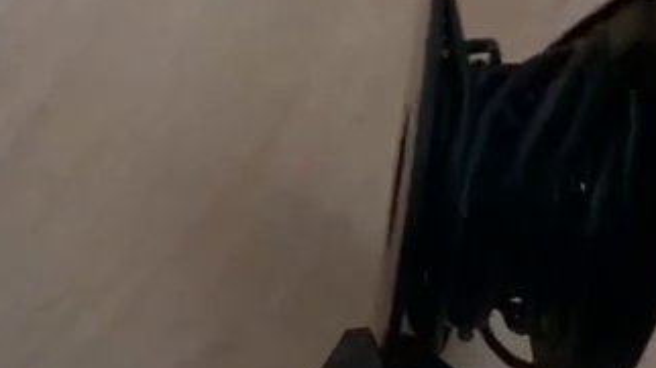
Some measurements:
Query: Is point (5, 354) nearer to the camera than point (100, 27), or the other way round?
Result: Point (5, 354).
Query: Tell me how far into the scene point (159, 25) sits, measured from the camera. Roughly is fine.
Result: 16 cm.
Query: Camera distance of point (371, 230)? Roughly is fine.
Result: 15 cm.
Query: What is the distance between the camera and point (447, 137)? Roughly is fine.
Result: 9 cm.
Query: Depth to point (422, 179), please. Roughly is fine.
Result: 9 cm.
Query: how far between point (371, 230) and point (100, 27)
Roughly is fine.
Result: 8 cm.
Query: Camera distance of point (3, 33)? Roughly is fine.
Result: 14 cm.
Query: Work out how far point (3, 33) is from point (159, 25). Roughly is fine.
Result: 3 cm.
